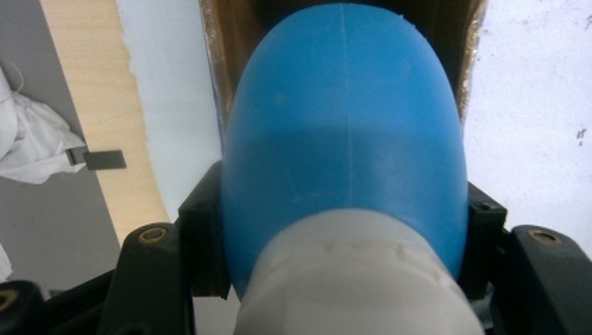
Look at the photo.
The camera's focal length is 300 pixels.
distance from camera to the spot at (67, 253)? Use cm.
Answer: Approximately 120.3 cm.
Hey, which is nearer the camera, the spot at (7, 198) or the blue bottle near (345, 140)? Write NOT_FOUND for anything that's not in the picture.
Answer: The blue bottle near (345, 140) is in front.
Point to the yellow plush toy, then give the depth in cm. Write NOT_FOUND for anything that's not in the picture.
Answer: NOT_FOUND
